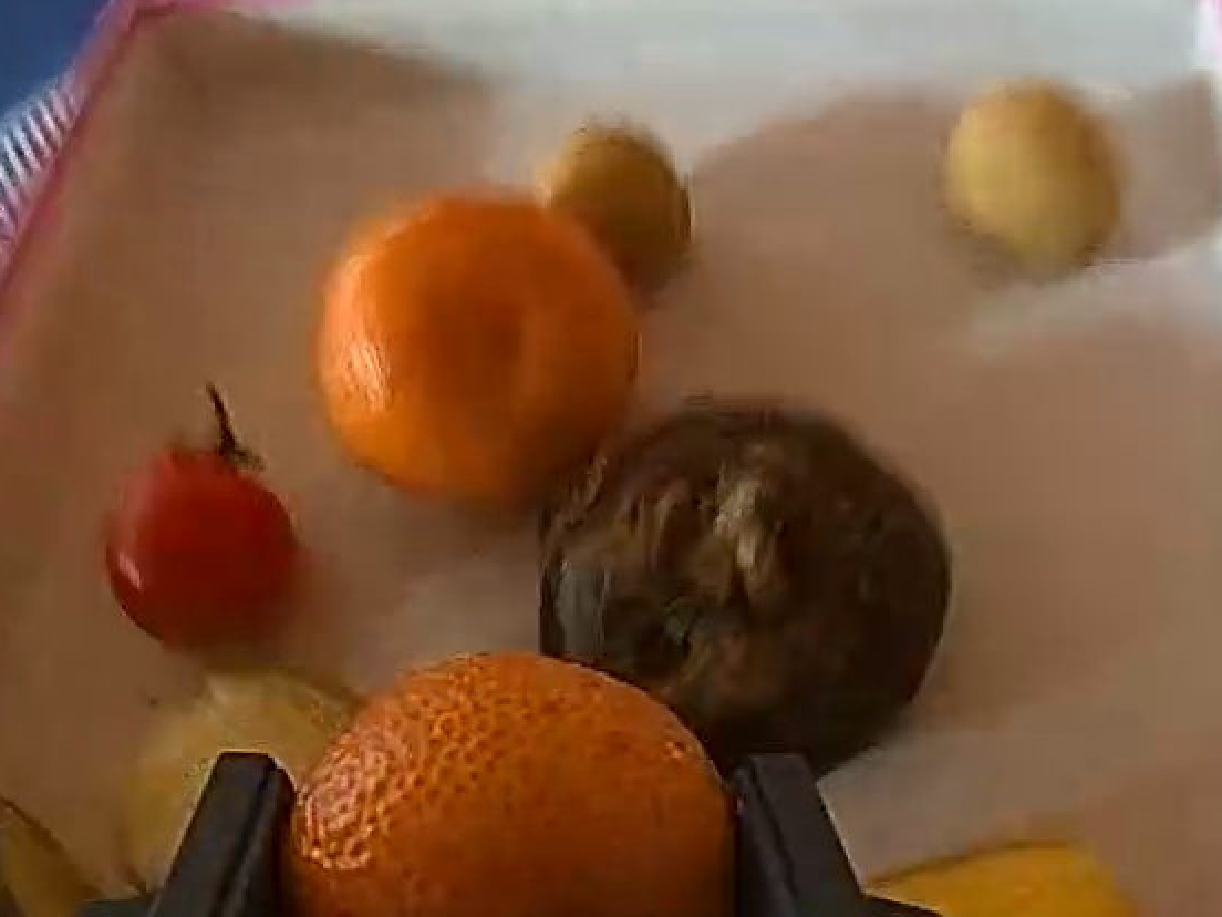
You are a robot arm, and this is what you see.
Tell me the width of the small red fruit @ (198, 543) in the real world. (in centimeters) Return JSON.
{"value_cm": 2.6}
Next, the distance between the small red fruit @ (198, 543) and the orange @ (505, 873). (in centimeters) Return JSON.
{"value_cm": 8.5}
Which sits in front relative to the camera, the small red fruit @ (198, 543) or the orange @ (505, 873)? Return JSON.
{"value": "orange"}
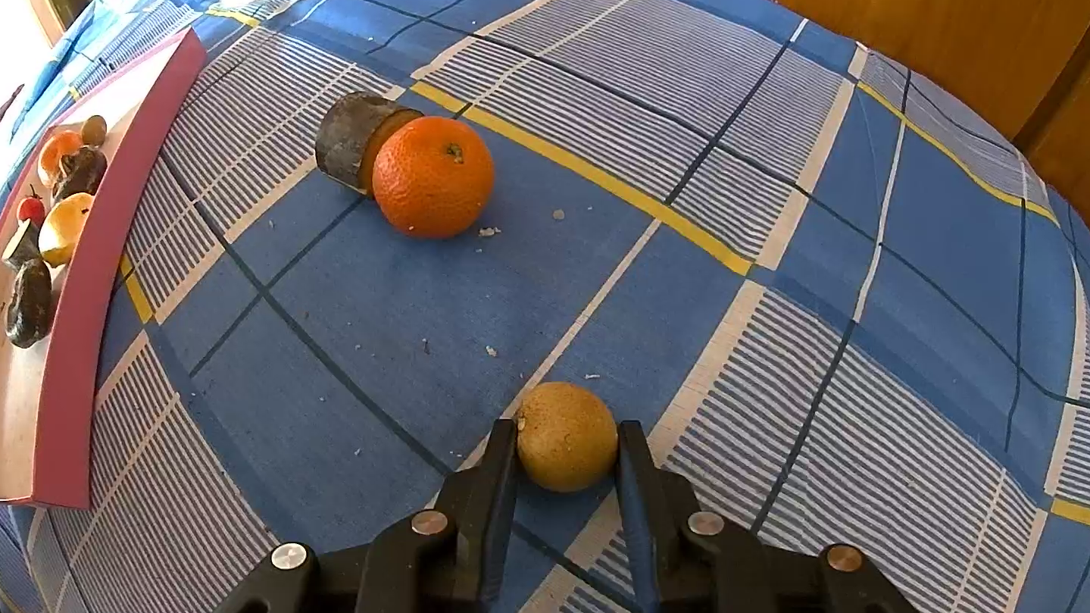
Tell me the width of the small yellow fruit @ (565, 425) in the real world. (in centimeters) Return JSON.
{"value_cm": 2.3}
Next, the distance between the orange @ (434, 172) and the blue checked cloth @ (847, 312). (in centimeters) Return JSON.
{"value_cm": 14.1}
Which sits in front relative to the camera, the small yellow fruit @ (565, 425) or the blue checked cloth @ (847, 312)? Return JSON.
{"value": "small yellow fruit"}
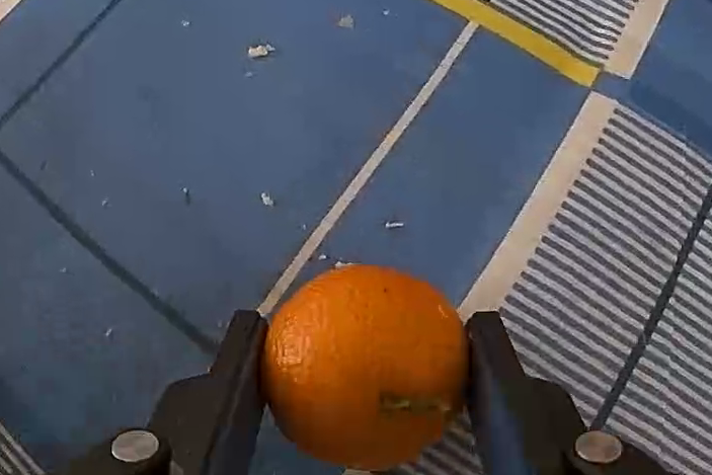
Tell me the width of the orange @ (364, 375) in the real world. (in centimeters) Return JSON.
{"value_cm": 3.5}
